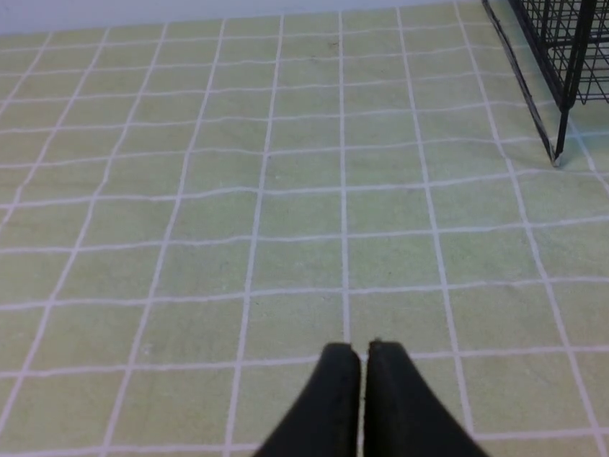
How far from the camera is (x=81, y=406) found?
309 millimetres

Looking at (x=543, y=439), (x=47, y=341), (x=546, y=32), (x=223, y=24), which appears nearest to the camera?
(x=543, y=439)

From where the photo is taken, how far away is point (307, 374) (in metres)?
0.307

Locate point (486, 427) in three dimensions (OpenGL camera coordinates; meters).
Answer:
(0.078, -0.085, -0.273)

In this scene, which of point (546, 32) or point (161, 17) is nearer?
point (546, 32)

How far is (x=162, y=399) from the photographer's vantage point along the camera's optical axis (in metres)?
0.307

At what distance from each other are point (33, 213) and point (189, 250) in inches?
4.49

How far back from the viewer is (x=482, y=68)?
510 millimetres

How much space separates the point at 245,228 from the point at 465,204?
13.3 centimetres

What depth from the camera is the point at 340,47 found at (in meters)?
0.559

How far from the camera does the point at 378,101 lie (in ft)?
1.598

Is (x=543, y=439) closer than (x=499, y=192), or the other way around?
(x=543, y=439)

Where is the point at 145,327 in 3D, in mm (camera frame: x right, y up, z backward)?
(-81, -51, -341)

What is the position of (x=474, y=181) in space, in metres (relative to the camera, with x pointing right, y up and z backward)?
(0.107, 0.030, -0.403)

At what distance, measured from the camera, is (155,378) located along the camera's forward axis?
31.7 centimetres

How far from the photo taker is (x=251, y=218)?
0.399m

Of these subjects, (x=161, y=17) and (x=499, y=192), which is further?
(x=161, y=17)

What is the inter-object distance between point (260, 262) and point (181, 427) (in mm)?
105

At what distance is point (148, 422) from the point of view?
29.8 centimetres

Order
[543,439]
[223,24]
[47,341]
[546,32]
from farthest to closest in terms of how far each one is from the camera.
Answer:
[223,24] > [546,32] > [47,341] > [543,439]

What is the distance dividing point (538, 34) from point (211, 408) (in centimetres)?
35.6

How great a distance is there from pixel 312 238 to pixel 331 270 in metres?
0.029

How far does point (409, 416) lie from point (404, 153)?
1.181ft
